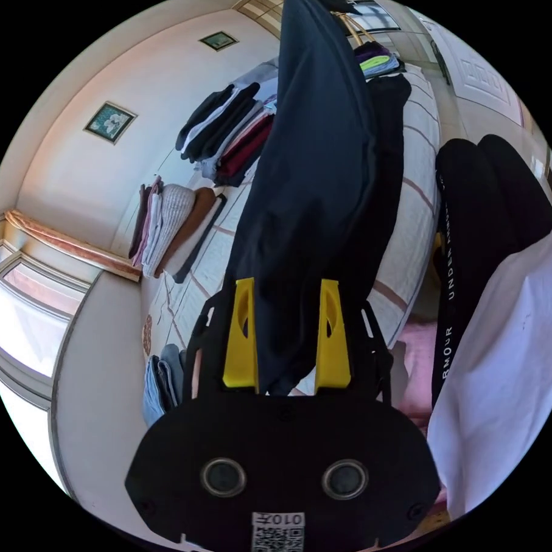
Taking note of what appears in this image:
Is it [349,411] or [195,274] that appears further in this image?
[195,274]

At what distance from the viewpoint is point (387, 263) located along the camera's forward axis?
261 millimetres

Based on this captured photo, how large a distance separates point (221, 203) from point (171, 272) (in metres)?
0.382

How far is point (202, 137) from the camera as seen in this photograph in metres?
0.516

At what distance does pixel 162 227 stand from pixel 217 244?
0.253m

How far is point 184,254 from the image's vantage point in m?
0.688

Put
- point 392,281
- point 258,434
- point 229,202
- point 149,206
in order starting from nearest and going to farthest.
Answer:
point 258,434, point 392,281, point 149,206, point 229,202

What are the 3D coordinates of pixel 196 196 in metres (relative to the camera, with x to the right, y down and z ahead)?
(-0.340, -0.342, 0.647)

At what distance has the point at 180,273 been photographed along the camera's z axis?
27.99 inches

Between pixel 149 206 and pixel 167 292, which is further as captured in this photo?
pixel 167 292

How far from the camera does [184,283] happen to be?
725 millimetres

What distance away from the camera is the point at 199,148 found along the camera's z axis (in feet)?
1.787

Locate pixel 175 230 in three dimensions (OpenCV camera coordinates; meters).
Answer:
(-0.409, -0.186, 0.616)

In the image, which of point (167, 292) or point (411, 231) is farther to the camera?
point (167, 292)

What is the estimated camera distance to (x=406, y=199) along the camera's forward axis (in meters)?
0.262

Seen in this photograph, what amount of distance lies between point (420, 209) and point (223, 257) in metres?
0.569

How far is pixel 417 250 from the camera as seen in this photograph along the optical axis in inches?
10.60

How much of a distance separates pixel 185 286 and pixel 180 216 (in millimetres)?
308

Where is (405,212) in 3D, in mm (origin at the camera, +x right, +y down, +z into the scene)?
(251, -125, 262)

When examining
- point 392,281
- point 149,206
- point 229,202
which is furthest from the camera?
point 229,202

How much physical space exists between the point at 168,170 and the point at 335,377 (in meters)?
2.962

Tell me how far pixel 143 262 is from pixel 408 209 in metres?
0.864

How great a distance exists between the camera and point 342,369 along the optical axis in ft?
0.210
